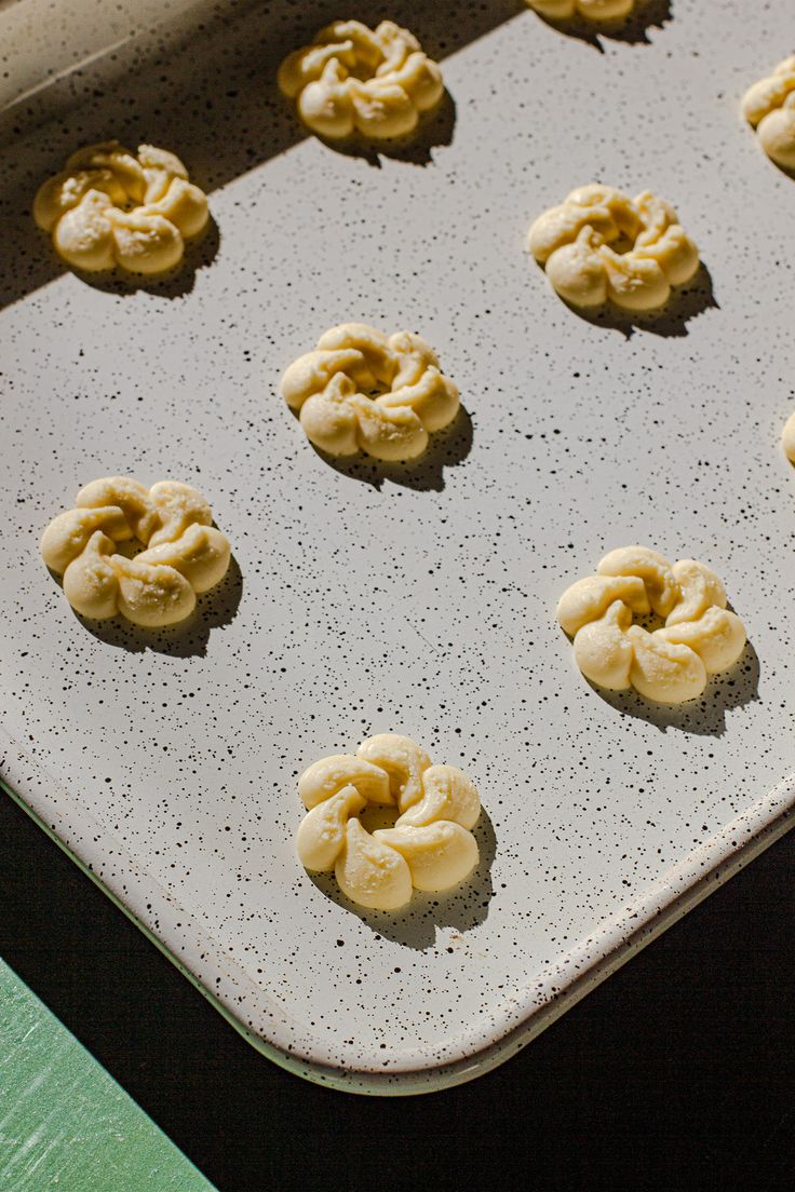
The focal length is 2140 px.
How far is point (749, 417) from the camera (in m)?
0.510
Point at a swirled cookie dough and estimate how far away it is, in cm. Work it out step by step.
Pixel: (660, 649)
Opposite edges: (561, 604), (741, 646)
Span in the image = √((741 − 561)² + (646 − 604)²) = 185 px
Real span ≈ 4.1 cm
Distance from the camera = focal length × real span / span in the image = 2140 × 4.1 / 185 = 47.4 cm
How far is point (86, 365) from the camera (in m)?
0.502
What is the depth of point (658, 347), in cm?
51.9
